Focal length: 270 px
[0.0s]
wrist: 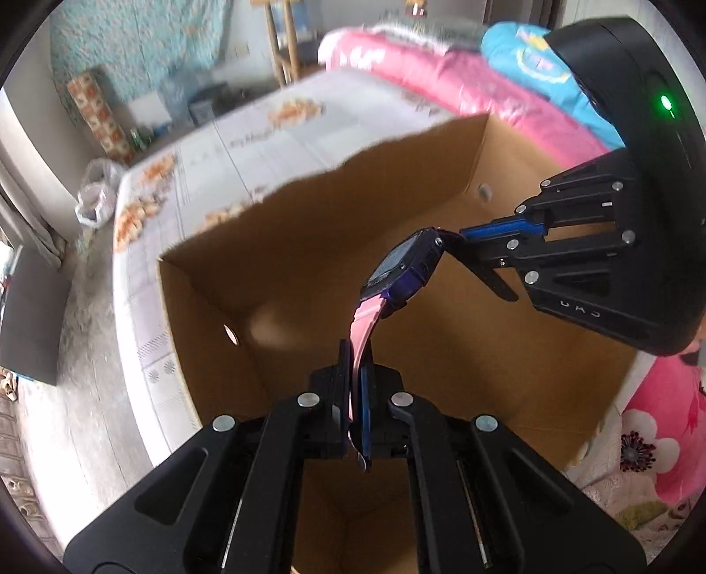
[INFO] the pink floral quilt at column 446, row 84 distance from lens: 37.9 centimetres
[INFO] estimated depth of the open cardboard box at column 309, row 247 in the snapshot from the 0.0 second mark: 22.0 centimetres
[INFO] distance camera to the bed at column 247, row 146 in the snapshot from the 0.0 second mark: 36.6 centimetres
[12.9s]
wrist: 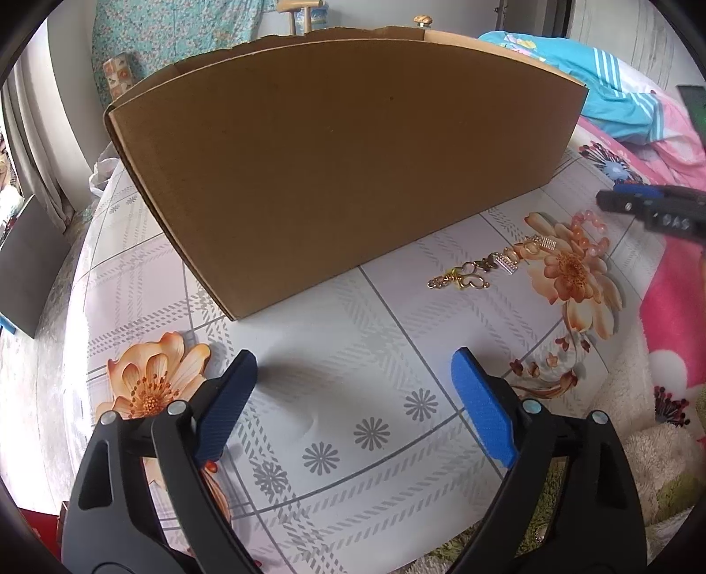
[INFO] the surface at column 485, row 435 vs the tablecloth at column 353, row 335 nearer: The surface at column 485, row 435
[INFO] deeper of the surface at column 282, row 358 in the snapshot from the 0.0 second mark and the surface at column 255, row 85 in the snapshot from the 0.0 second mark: The surface at column 255, row 85 in the snapshot from the 0.0 second mark
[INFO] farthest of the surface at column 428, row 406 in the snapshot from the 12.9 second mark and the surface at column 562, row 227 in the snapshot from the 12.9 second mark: The surface at column 562, row 227 in the snapshot from the 12.9 second mark
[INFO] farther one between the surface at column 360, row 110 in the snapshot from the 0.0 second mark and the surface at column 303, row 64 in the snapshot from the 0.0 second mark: The surface at column 303, row 64 in the snapshot from the 0.0 second mark
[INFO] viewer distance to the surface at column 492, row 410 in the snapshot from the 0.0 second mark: 19.0 centimetres
